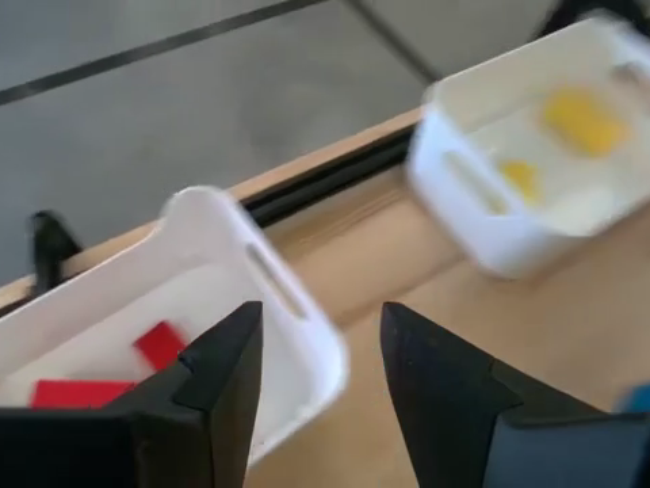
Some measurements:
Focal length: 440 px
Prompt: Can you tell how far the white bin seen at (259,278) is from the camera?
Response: Depth: 0.277 metres.

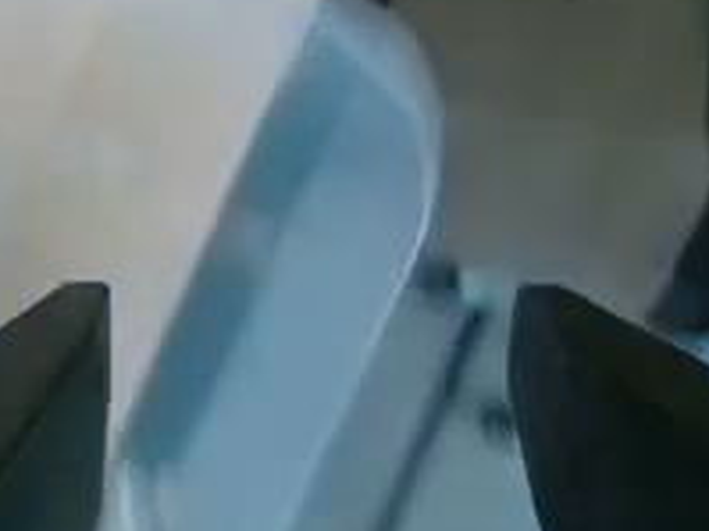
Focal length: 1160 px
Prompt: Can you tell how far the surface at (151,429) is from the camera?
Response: Depth: 0.271 metres.

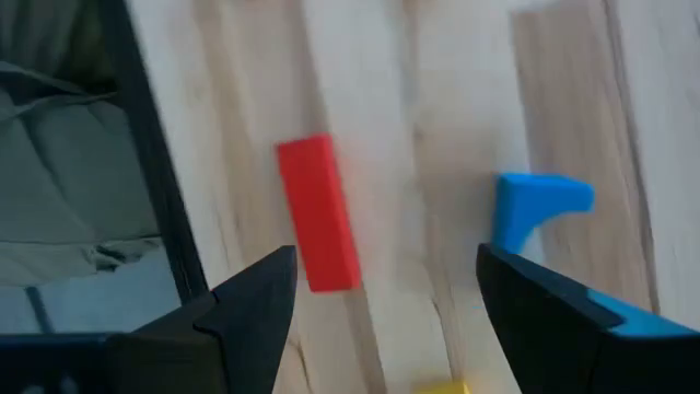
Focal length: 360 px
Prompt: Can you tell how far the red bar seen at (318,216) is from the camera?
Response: Depth: 0.175 metres.

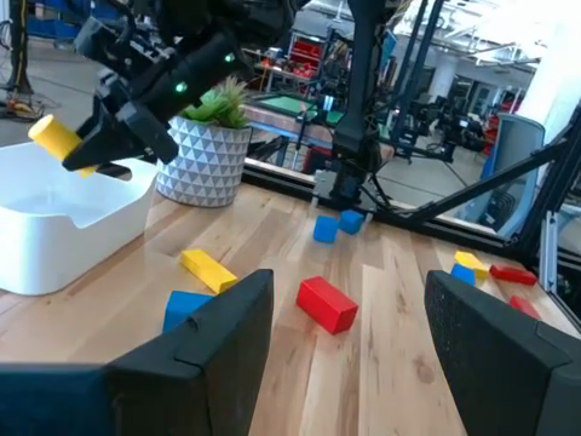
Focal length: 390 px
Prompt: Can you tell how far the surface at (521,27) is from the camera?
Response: Depth: 3.774 metres.

